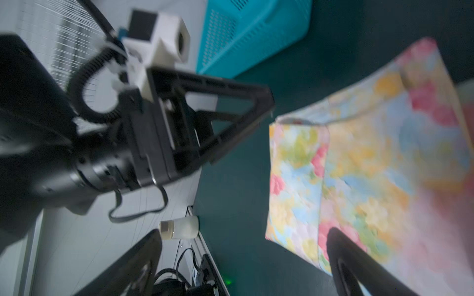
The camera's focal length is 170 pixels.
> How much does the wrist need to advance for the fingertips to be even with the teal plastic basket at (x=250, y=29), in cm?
24 cm
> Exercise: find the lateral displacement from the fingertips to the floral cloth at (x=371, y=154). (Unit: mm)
132 mm to the right
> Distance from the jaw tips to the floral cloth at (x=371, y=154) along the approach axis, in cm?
8 cm
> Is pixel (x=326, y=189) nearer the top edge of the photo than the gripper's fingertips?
yes
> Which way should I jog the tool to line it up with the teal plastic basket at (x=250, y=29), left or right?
right
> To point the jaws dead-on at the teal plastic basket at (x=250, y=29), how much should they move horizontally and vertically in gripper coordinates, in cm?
2 cm to the right, 12 cm up
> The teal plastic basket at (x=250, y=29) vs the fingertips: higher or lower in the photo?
higher
